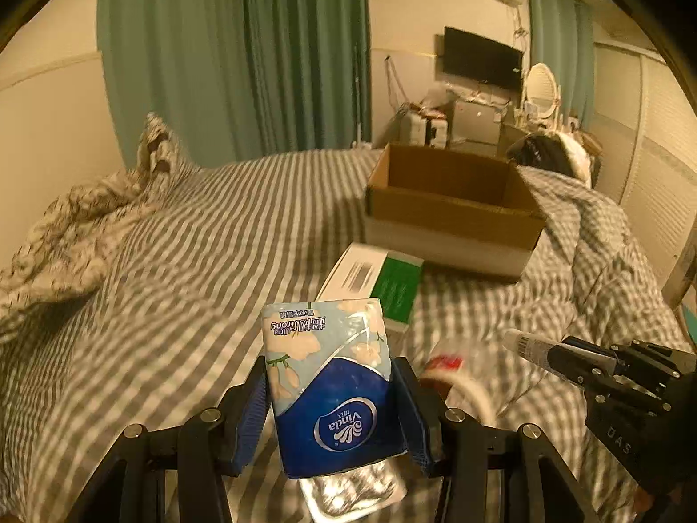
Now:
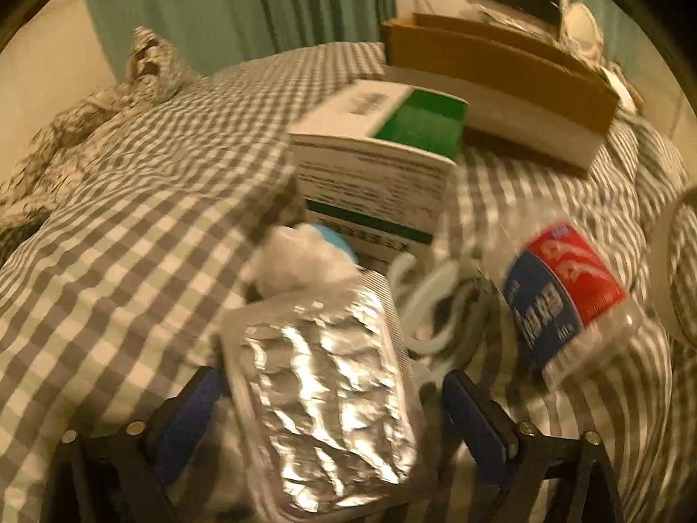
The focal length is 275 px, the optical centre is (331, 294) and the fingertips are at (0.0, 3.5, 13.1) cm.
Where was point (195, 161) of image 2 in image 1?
[224, 286]
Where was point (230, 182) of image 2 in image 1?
[259, 313]
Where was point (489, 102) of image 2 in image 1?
[441, 244]
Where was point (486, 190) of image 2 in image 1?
[434, 314]
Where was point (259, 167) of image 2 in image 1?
[274, 299]
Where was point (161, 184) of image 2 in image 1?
[205, 309]
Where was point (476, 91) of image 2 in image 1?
[431, 237]
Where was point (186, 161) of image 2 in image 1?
[215, 284]
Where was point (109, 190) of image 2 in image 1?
[161, 309]
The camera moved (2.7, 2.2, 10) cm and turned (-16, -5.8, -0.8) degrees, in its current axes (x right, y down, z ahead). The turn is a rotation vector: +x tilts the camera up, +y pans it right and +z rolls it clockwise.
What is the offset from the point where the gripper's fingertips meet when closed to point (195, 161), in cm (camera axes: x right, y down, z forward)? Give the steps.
Match in image 1: (224, 286)
Lens distortion: too large to triangulate
Estimated depth ~ 19.6 cm
Right of the camera ~ -11.7 cm
Down from the camera ~ -11.5 cm
From the fingertips = (right, down, depth) - fingertips = (-11.7, -11.5, 19.6) - (0.0, 3.5, 13.1) = (-11.7, -15.0, 6.5) cm
Would the fingertips close on that exact spot? no
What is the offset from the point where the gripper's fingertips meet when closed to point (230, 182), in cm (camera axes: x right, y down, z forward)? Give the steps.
Match in image 1: (259, 313)
Lens distortion: too large to triangulate
Estimated depth ~ 17.4 cm
Right of the camera ~ -7.2 cm
Down from the camera ~ -8.0 cm
From the fingertips = (right, down, depth) - fingertips = (-7.2, -8.0, 17.4) - (0.0, 3.5, 13.1) = (-7.2, -11.5, 4.3) cm
Would the fingertips close on that exact spot? no
